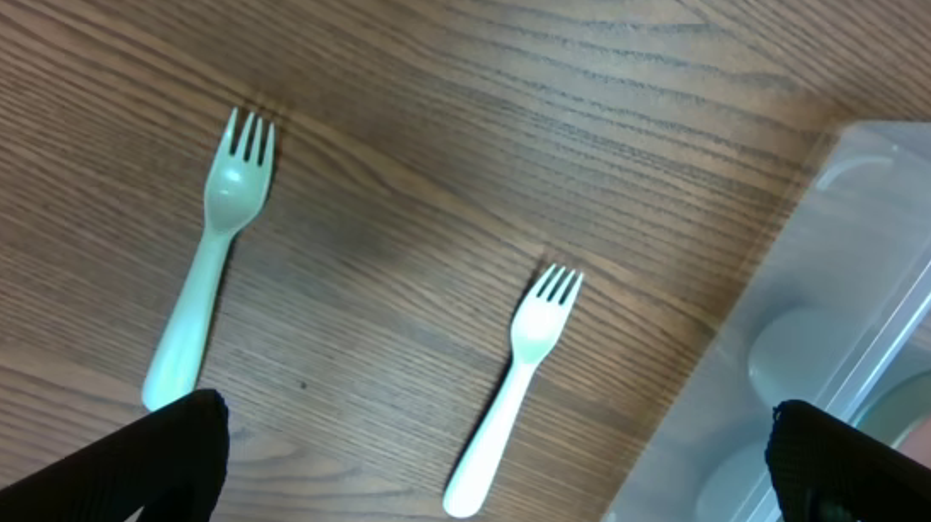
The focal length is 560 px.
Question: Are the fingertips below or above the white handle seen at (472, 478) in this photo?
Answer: Above

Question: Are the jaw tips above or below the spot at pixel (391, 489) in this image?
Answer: Above

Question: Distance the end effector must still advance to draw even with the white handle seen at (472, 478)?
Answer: About 13.6 cm

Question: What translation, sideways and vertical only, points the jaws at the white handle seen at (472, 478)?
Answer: 1.6 cm to the left; 18.3 cm down

